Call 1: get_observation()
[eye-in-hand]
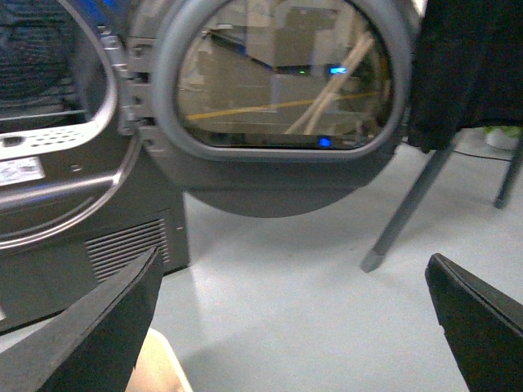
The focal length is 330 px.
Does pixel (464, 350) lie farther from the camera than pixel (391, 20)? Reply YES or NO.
NO

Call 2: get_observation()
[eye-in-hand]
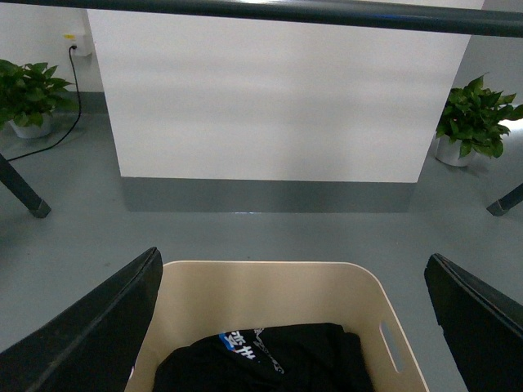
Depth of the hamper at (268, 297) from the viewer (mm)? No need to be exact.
It's about 569 millimetres away.

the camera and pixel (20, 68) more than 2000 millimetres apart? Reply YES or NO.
NO

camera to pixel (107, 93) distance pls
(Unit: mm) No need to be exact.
Depth: 803 millimetres.

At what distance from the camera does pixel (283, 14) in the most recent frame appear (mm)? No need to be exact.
It's roughly 334 millimetres from the lens.

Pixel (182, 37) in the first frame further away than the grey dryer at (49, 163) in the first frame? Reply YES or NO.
NO

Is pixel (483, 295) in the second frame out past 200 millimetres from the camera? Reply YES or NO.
NO

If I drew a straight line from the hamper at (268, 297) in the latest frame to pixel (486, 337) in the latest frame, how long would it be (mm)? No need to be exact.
Around 511 millimetres, point to point.

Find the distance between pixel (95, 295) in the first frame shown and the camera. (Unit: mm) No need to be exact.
76 millimetres, roughly.

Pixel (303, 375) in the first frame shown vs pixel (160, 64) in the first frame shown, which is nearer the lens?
Going with pixel (160, 64) in the first frame shown.

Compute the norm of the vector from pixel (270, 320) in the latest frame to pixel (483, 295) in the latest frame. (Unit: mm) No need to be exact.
It's about 563 millimetres.

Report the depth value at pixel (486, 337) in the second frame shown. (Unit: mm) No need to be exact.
Approximately 78 millimetres.

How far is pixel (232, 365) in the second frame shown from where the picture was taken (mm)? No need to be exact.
The depth is 562 millimetres.

